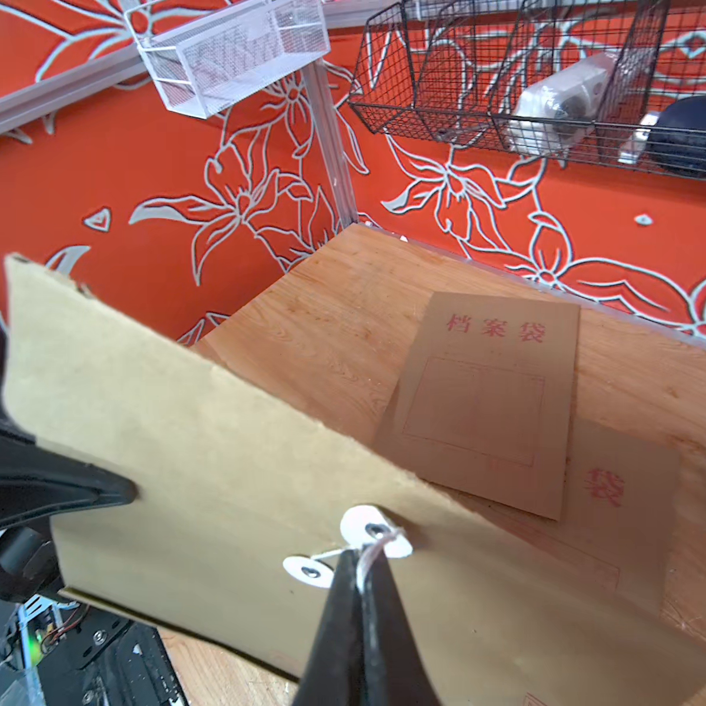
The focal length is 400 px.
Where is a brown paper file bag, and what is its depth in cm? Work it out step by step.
Location: (485, 386)
Opposite edges: (399, 395), (569, 411)
Size in pixels = √((569 − 399)² + (411 − 395)²) = 171 px
True size ≈ 22.9 cm
Depth = focal length × true size ÷ size in pixels = 400 × 22.9 ÷ 171 = 53.6 cm
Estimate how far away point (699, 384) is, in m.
0.502
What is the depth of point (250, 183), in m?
0.809
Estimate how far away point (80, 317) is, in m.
0.101
